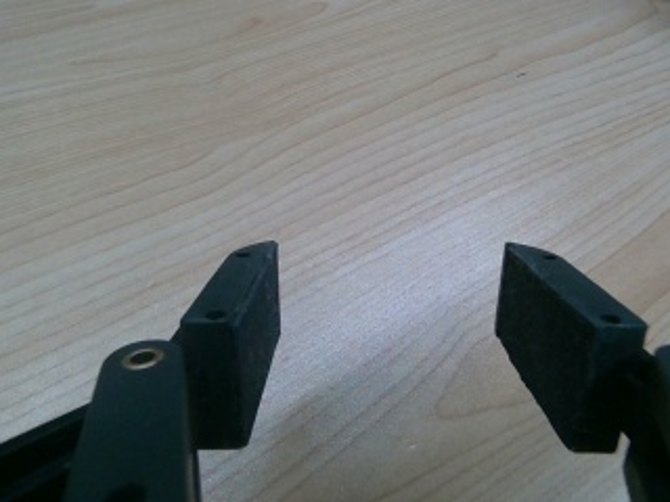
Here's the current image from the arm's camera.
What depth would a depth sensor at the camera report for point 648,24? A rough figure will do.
26 cm.
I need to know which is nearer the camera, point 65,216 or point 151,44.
Point 65,216.
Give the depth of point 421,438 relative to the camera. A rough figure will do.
12 cm.
